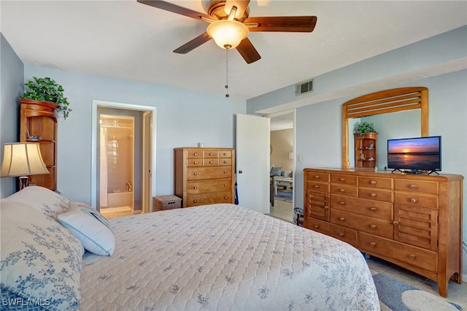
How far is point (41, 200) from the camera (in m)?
1.429
